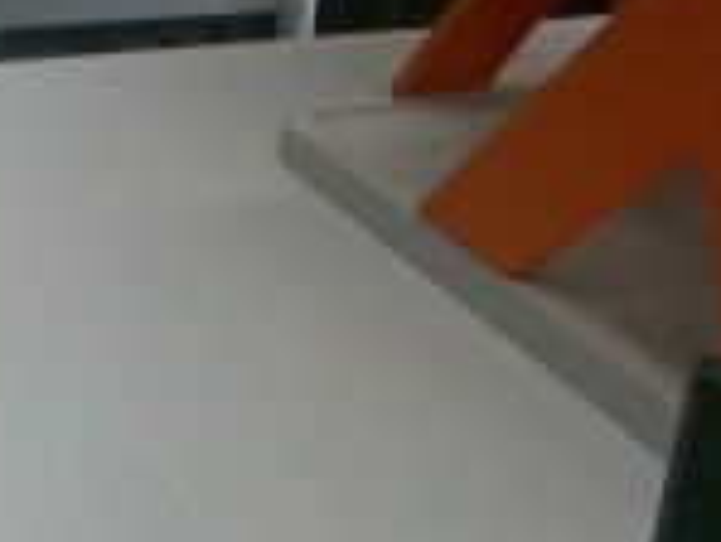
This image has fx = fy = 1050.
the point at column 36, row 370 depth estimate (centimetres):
22.3
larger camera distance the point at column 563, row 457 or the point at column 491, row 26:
point at column 491, row 26
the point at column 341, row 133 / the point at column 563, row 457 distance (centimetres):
15.2
